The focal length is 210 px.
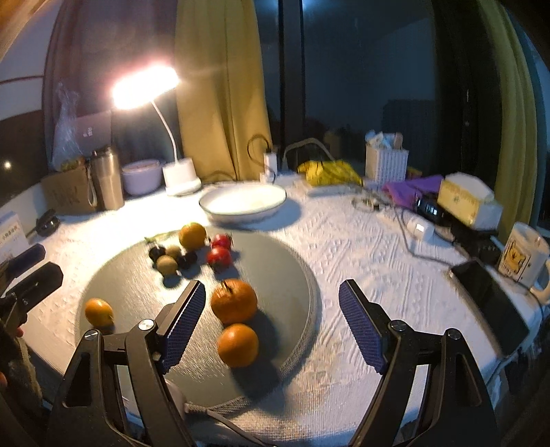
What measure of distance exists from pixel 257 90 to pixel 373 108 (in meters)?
0.425

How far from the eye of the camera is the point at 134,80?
303mm

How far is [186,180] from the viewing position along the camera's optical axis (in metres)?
0.555

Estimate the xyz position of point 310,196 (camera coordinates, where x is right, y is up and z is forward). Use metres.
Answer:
(0.086, 0.065, 0.483)

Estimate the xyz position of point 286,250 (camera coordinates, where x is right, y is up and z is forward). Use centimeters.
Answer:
(1.9, -3.6, 29.6)

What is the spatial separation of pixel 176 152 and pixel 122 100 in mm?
242

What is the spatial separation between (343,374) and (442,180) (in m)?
0.389

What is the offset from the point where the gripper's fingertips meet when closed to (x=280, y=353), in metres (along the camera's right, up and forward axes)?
(0.006, -0.075, 0.029)

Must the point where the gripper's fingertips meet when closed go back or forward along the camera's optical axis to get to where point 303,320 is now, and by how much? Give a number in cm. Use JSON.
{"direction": "forward", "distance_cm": 6.1}

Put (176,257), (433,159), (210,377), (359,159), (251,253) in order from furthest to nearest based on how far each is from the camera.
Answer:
(433,159), (359,159), (251,253), (176,257), (210,377)

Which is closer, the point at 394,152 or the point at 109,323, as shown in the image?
the point at 109,323

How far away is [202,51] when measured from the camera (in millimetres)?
375

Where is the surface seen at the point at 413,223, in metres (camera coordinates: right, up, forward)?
(0.237, 0.002, 0.303)

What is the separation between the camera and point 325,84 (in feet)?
1.767

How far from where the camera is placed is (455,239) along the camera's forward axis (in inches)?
10.98

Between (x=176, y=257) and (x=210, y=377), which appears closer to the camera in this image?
(x=210, y=377)

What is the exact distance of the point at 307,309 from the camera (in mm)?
202

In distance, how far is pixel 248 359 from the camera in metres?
0.135

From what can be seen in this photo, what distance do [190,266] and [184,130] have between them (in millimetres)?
441

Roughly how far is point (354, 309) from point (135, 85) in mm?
531

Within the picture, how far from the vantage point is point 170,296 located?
0.702 feet

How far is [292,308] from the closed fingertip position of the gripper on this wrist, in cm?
9.2

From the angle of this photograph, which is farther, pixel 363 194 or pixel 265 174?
pixel 265 174

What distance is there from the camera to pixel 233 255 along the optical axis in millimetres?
286

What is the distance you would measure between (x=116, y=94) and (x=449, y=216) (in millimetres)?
749

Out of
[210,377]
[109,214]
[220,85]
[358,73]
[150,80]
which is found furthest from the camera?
[358,73]

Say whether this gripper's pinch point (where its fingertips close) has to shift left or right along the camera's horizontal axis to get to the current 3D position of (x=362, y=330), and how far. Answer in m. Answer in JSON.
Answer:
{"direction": "right", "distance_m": 0.038}
